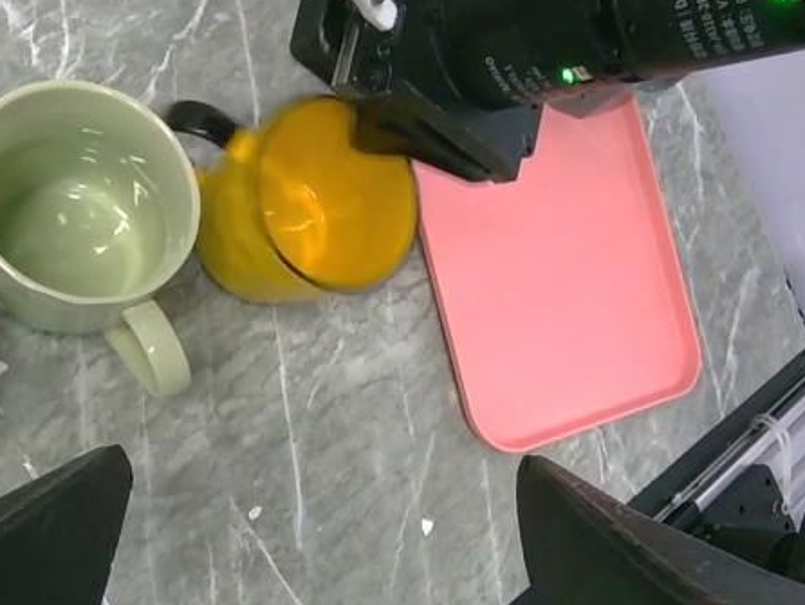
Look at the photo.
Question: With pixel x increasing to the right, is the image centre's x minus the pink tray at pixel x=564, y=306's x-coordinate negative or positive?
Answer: negative

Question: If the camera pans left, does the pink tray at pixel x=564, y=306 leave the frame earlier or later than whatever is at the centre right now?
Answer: earlier

